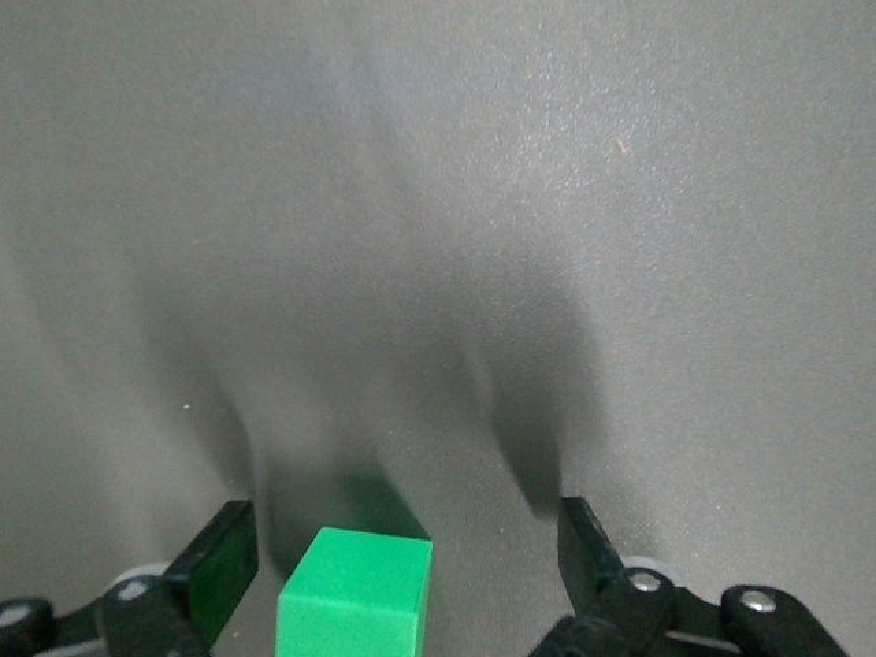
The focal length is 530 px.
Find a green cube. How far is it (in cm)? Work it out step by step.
Position in the image: (356, 596)
Edge pixels: (282, 589), (425, 604)
Size in pixels = sqrt((425 - 282)**2 + (604 - 589)**2) = 144 px
True size ~ 3.5 cm
Depth = focal length * true size / size in pixels = 530 * 3.5 / 144 = 12.9 cm
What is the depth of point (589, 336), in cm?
14.4
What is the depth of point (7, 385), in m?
0.158
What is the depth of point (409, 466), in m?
0.153
